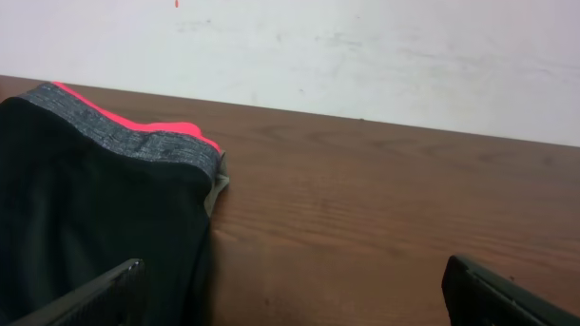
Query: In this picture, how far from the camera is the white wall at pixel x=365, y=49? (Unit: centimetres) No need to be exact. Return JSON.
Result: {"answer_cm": 54}
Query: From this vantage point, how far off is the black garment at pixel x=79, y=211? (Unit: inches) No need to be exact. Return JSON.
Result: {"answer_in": 8}
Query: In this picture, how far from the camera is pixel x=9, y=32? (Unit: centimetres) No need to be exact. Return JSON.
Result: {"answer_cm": 54}
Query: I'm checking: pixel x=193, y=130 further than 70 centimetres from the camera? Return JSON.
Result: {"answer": false}
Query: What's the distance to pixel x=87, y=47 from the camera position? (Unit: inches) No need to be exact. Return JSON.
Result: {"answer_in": 22}
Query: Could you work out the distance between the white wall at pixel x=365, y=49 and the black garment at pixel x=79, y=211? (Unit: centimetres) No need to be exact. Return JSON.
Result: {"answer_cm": 49}
